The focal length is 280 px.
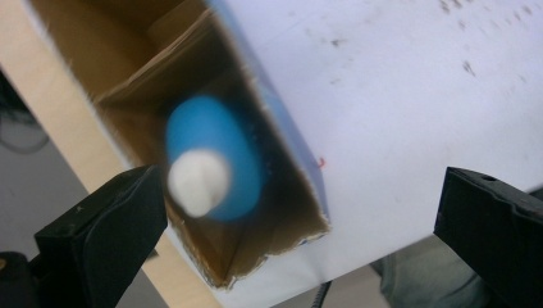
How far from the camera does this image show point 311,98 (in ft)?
1.056

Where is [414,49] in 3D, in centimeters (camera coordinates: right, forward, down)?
(15.5, 30.1, -11.4)

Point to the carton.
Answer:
[291, 193]

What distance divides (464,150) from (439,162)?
1.14 inches

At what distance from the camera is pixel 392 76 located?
30.8cm

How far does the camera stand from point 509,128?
306 mm

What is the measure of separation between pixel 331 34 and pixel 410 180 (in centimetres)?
19.2

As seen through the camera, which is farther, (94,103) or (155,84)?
(155,84)

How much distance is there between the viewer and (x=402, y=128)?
1.043 feet

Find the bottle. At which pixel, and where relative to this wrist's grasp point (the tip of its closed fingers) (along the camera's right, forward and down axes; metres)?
(218, 159), offset (-0.039, 0.038, -0.005)

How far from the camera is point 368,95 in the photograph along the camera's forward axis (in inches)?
12.40

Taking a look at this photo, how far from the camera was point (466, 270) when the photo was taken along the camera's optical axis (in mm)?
449

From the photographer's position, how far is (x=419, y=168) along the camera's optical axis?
32.4 cm

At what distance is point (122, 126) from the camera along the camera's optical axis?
0.618 ft

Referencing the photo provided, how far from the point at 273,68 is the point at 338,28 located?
0.273ft

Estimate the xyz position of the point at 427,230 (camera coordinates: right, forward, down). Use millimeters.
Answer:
(189, 337, 92)

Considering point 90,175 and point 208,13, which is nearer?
point 208,13

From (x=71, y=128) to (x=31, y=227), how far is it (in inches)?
45.88

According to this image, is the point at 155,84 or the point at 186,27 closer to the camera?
the point at 155,84
